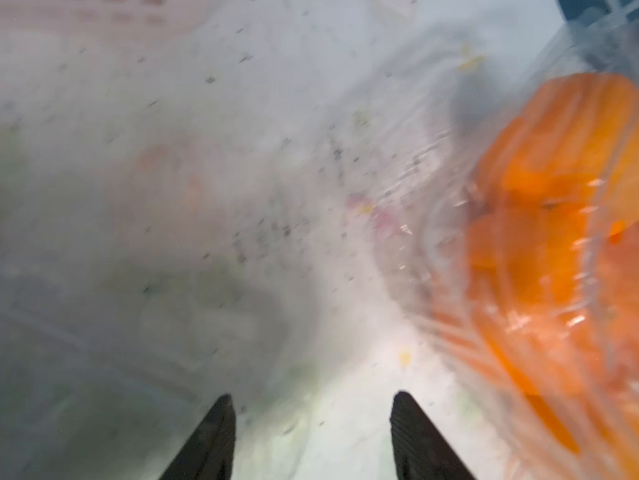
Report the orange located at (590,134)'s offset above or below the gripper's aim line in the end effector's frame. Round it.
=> Up: 6 cm
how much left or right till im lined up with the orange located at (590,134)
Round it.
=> Right: 11 cm
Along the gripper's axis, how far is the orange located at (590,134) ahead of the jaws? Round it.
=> About 6 cm
